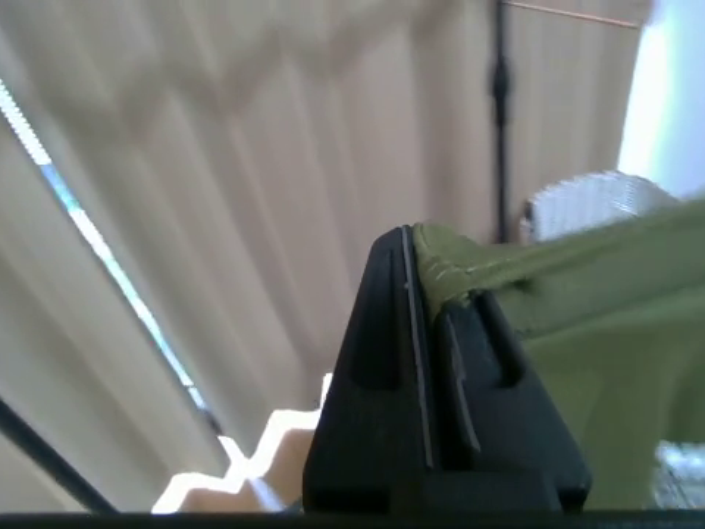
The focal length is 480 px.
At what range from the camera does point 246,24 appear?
27.57 inches

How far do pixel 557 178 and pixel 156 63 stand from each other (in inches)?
39.53

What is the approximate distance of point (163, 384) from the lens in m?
0.92

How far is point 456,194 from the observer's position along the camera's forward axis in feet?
3.52

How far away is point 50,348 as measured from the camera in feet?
2.68

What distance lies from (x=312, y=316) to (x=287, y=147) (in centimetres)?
39.4

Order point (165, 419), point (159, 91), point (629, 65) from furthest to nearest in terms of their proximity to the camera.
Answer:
point (629, 65) > point (165, 419) > point (159, 91)

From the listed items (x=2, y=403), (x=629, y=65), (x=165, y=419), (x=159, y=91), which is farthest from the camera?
(x=629, y=65)

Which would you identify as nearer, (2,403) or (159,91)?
(2,403)

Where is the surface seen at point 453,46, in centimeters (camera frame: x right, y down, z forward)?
(18.4, -40.5, 88.3)

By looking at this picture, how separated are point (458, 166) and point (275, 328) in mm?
516

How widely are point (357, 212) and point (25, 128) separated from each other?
0.56 meters

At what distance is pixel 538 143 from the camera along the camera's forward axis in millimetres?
1153

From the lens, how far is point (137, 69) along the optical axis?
0.66 m

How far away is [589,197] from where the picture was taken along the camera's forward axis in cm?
104.1

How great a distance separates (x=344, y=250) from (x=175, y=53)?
462 mm

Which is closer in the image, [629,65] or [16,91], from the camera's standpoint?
[16,91]

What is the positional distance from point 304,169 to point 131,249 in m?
0.31

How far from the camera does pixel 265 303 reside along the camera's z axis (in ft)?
3.12

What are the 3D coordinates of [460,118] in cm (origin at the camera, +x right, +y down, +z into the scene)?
(21.7, -29.8, 96.9)

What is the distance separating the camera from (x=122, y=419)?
0.96 m

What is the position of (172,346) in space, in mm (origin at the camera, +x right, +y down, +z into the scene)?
(-328, 148, 894)
